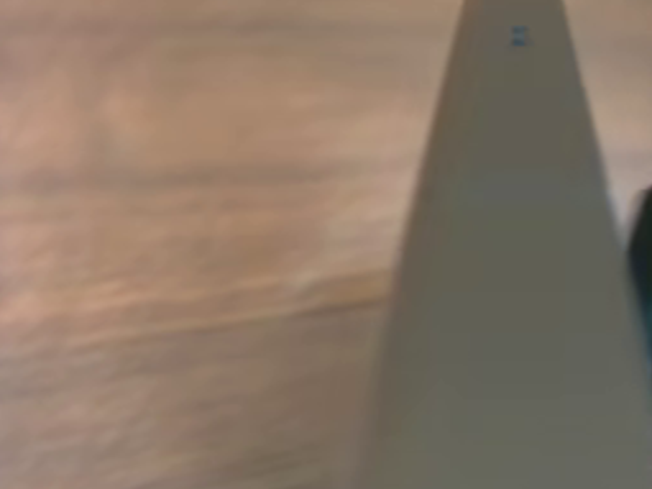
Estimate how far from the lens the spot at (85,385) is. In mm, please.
That's 302 millimeters.
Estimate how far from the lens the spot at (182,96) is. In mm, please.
That's 325 millimeters.
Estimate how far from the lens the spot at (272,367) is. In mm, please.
That's 327 millimeters.
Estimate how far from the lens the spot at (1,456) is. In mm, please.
That's 291 millimeters.
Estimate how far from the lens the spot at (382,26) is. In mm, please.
That's 361 millimeters.
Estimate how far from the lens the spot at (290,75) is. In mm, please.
That's 343 millimeters.
